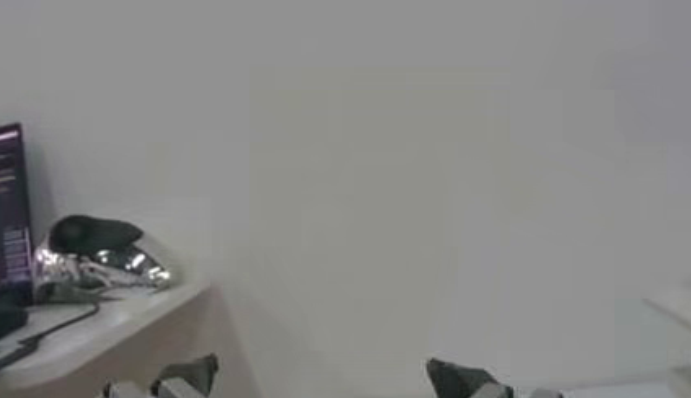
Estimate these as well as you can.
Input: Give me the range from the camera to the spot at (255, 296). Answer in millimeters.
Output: 734 mm.
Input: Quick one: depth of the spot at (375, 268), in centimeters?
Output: 70.7 cm.
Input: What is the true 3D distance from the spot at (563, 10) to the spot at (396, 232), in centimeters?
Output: 32.5 cm.
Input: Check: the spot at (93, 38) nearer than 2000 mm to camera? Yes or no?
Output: Yes.
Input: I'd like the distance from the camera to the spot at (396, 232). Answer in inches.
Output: 27.7 in.
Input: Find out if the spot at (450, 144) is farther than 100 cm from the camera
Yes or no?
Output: No.
